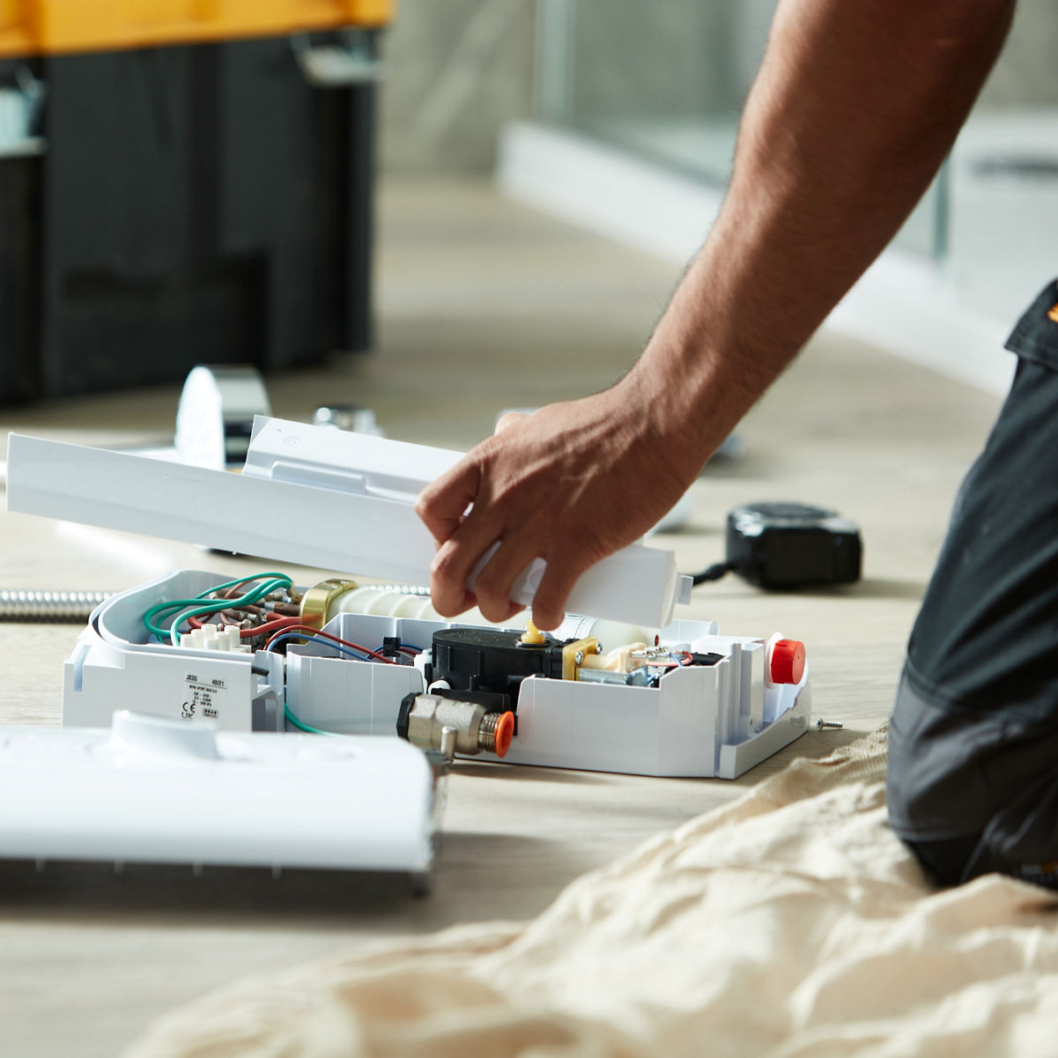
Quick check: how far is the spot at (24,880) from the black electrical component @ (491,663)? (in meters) 0.26
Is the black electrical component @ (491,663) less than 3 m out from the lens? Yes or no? yes
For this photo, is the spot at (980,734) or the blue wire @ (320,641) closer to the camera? spot at (980,734)
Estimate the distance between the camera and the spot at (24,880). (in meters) 1.35
